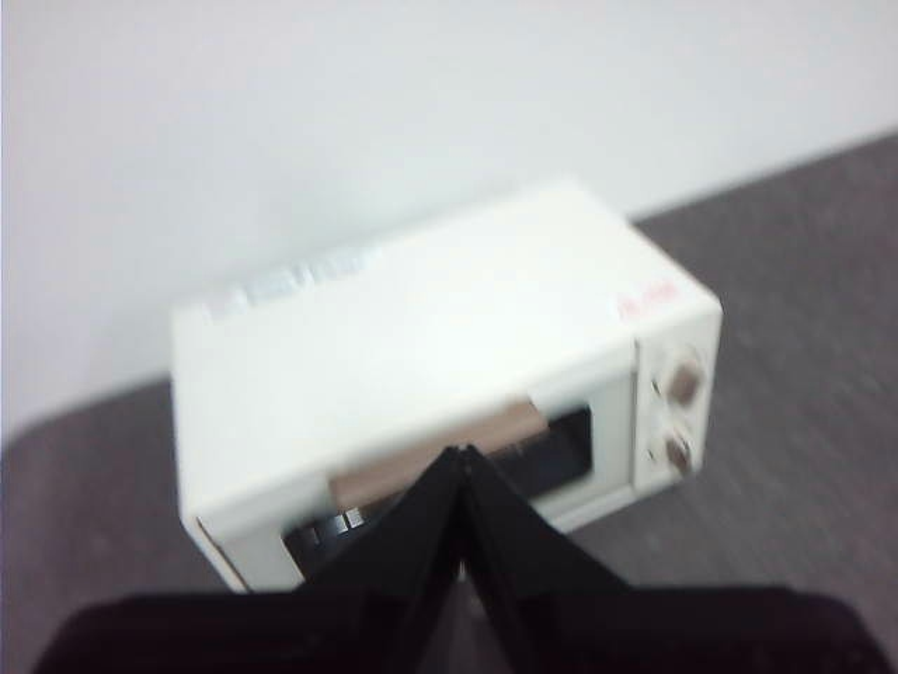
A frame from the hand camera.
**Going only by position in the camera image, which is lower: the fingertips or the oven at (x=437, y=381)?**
The fingertips

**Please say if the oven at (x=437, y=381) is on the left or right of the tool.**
Left

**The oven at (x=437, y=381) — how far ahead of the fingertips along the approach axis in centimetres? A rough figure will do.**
26 centimeters

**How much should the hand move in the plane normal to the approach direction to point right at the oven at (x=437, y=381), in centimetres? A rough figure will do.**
2 centimeters to the left / 10 centimeters down

